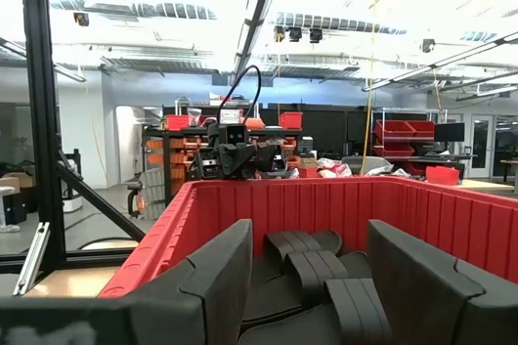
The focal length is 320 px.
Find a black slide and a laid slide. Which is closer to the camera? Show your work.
Black slide: pixel (283, 242), depth ≈ 54.2 cm
Laid slide: pixel (288, 294), depth ≈ 45.1 cm
Compare the depths: 45.1 < 54.2
Answer: laid slide
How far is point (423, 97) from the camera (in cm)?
564.0
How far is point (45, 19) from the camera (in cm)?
62.9
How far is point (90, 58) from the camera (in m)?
4.720
